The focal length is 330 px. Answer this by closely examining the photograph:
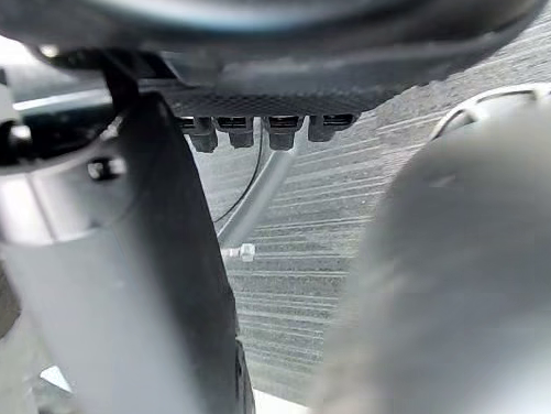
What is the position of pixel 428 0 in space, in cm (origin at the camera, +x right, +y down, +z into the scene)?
(2.2, -3.0, 4.9)

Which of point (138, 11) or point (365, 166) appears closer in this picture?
point (138, 11)

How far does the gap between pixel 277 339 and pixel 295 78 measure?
2.973ft

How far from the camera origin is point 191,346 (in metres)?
0.063

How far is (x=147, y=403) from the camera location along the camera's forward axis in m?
0.061

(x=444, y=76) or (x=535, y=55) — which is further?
(x=535, y=55)

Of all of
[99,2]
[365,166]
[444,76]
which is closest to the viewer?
[99,2]

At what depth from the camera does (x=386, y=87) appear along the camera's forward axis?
7.1 centimetres

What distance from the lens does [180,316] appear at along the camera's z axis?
0.061m

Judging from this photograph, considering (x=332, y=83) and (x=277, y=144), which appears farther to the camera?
(x=277, y=144)

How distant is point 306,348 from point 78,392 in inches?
33.30

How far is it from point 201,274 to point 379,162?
632mm

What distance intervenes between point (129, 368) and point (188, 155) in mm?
42

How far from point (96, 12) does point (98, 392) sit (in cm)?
6.4

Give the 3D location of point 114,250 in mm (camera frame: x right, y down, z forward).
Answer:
(-26, 7, 52)

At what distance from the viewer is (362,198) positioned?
687mm

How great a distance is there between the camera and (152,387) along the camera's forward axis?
61mm

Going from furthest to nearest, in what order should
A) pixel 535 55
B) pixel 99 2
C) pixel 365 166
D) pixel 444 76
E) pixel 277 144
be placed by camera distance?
pixel 365 166
pixel 535 55
pixel 277 144
pixel 444 76
pixel 99 2

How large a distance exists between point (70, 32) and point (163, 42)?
0.044ft

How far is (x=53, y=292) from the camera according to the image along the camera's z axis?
0.171 ft

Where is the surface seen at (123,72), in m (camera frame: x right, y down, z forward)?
(-0.027, -0.024, 0.058)

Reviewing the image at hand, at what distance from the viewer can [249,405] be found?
0.287 ft

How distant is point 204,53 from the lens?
5.3 cm
